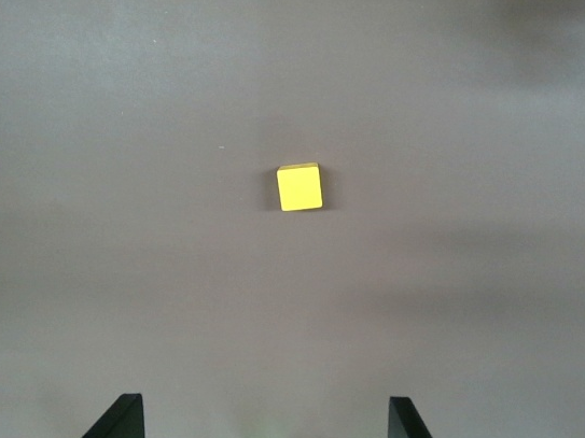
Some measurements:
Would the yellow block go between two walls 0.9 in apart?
No
